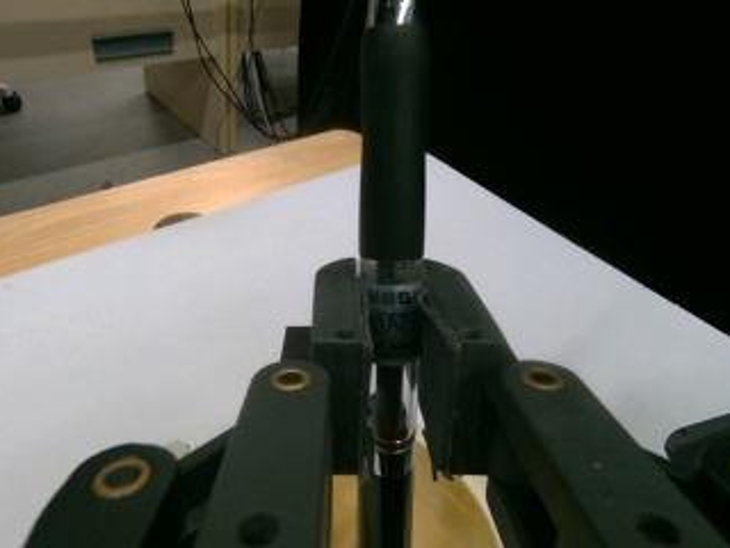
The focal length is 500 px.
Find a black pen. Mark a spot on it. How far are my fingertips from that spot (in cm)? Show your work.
Where the fingertips would meet: at (375, 307), depth ~ 11.4 cm
Black pen: at (395, 62), depth ~ 8.1 cm
Forward = object depth - fingertip depth = 8.1 - 11.4 = -3.3 cm
Right of the fingertips ~ 0.1 cm
Down from the fingertips ~ -4.2 cm
Straight-line distance = sqrt(forward**2 + right**2 + down**2) = sqrt((-3.3)**2 + 0.1**2 + (-4.2)**2) = 5.3 cm
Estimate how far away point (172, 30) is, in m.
1.389
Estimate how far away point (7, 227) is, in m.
0.373
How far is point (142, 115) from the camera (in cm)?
180.1
